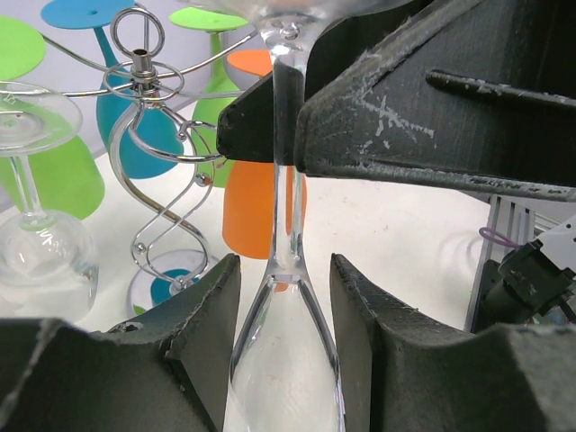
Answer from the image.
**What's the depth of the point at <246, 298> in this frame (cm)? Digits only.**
51

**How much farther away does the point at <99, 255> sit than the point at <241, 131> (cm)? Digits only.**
42

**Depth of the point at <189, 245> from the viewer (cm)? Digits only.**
56

